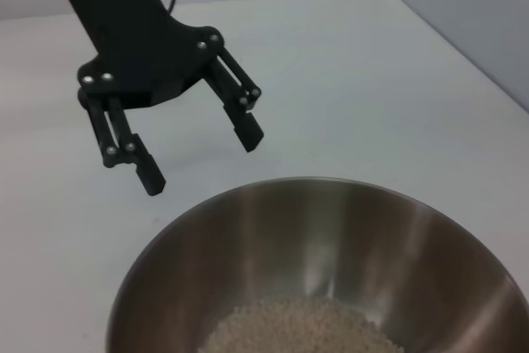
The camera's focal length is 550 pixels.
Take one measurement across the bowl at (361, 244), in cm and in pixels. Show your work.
Actual span: about 21.2 cm
Edge pixels: (126, 278), (511, 278)
Apparent span = 511 - 126 = 385 px
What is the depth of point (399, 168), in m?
0.525
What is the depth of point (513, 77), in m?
0.615
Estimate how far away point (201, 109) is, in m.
0.597
